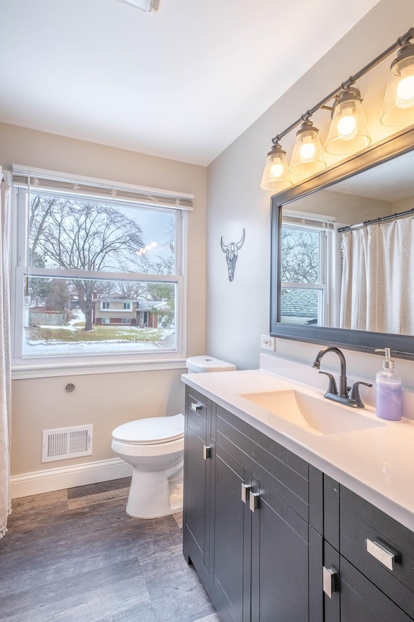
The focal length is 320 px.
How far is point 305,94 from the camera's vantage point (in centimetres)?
153

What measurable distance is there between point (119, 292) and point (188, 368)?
0.77 m

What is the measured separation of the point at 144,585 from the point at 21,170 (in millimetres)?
2390

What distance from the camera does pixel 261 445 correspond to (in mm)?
993

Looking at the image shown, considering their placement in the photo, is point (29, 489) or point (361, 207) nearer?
point (361, 207)

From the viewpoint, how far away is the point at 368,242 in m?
1.23

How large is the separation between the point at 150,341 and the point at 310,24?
2.07 meters

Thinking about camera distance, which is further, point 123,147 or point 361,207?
point 123,147

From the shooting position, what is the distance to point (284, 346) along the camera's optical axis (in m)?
1.68

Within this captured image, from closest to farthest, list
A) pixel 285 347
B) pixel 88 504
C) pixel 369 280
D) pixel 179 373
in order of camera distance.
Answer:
pixel 369 280 → pixel 285 347 → pixel 88 504 → pixel 179 373

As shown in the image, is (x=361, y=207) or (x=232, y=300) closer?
(x=361, y=207)

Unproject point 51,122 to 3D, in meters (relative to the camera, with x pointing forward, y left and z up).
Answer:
(2.01, 1.00, 1.21)

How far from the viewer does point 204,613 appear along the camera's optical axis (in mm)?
1320

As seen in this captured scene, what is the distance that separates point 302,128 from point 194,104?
2.53 ft

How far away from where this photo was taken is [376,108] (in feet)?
3.83

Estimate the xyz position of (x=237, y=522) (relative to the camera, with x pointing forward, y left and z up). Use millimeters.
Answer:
(1118, -104, -724)

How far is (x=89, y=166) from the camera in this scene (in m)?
2.24

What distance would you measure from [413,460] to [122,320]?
2030 millimetres

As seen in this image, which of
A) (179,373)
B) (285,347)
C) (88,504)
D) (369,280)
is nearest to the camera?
(369,280)

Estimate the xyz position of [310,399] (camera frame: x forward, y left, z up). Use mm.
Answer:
(1308, -420, -358)

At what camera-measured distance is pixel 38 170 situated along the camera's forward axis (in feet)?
6.79

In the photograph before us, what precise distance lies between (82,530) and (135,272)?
64.6 inches

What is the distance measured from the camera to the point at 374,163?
1.17m
